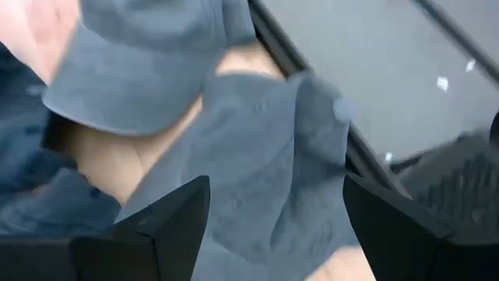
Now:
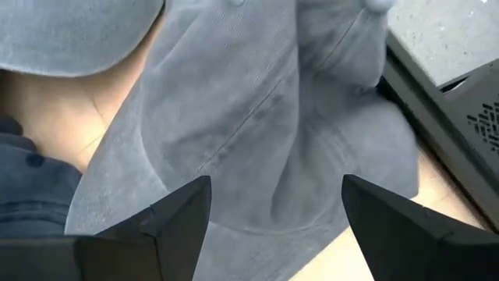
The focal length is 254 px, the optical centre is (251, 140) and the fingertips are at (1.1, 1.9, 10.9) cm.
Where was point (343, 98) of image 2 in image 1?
[322, 171]
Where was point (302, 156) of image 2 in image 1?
[292, 209]
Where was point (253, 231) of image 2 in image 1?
[256, 257]
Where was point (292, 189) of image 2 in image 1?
[284, 230]
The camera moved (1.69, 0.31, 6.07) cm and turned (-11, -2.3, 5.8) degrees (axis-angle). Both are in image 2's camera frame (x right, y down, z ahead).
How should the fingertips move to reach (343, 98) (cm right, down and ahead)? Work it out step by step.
Match in image 1: (322, 171)
Lens distortion: small
With the camera's turn undone = (322, 171) rotated by (11, 2.3, -5.8) degrees = (333, 114)
Parallax in y = 114 − 98 = 16 px
Pixels from centre = 114 − 140 = -26 px
Depth = (focal length × move down − pixels from centre × move ahead) ÷ parallax = (254 × 0.31 − (-26) × 6.07) ÷ 16 = (78.74 − (-157.82)) ÷ 16 = 236.56 ÷ 16 = 14.8 cm
Right of the camera = (x − centre x) × depth ÷ focal length = (343 − 251) × 14.8 ÷ 254 = 5.4 cm
Down from the camera = (y − centre y) × depth ÷ focal length = (98 − 140) × 14.8 ÷ 254 = -2.4 cm
Offset = (right, down, depth) − fingertips = (5.4, -2.4, 14.8) − (1.1, 1.9, 10.9) = (4.3, -4.3, 3.9) cm
If I closed now, would that point be between the fingertips? no
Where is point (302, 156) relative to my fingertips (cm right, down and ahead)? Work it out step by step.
Match in image 1: (292, 209)
Lens distortion: small
With the camera's turn undone = (292, 209) rotated by (11, 2.3, -5.8) degrees = (305, 154)
Parallax in x = 305 − 302 = 3 px, too small to triangulate
Depth by eye ≈ 14.0 cm
Right of the camera = (x − centre x) × depth ÷ focal length = (302 − 251) × 14.0 ÷ 254 = 2.8 cm
Down from the camera = (y − centre y) × depth ÷ focal length = (156 − 140) × 14.0 ÷ 254 = 0.9 cm
Offset = (right, down, depth) − fingertips = (2.8, 0.9, 14.0) − (1.1, 1.9, 10.9) = (1.7, -1.0, 3.1) cm
If I closed now, would that point be between the fingertips? no
